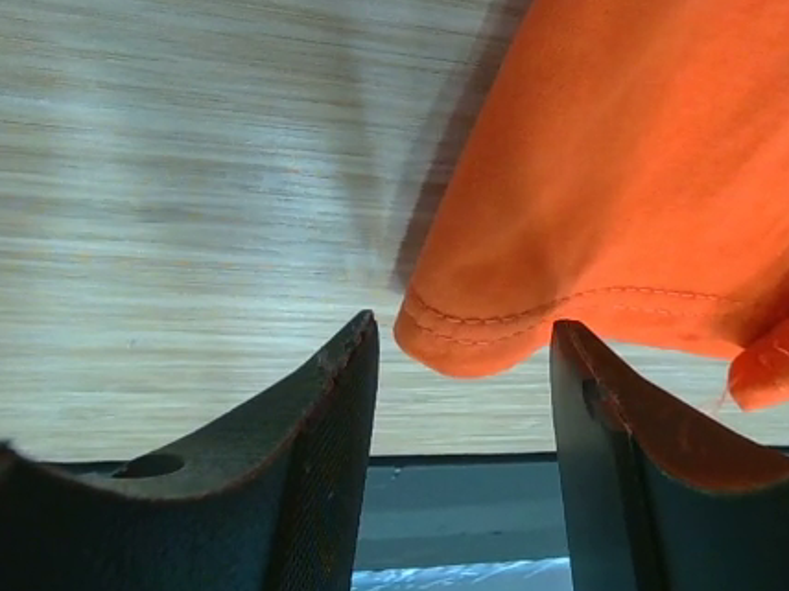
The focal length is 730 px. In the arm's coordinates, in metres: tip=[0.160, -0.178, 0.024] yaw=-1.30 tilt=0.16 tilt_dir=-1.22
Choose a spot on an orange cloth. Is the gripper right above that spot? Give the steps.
Orange cloth: at (771, 140)
Where the gripper would land: (467, 330)
Gap right in the image ~ 0.060 m
Gap up in the image ~ 0.034 m
Image right, in the arm's axes = (cos(yaw), sin(yaw)) = (cos(-1.30), sin(-1.30)) = (0.267, -0.964)
Image up, in the arm's axes = (-sin(yaw), cos(yaw)) = (0.964, 0.267)
Move = gap right * image right + gap up * image up = 0.060 * (0.267, -0.964) + 0.034 * (0.964, 0.267) = (0.049, -0.049) m
Target = tip + move = (0.160, -0.178) + (0.049, -0.049) = (0.209, -0.227) m
Length of the move = sqrt(0.049**2 + (-0.049)**2) = 0.069 m
Lined up (within 0.02 m)? 0.069 >= 0.02, so no
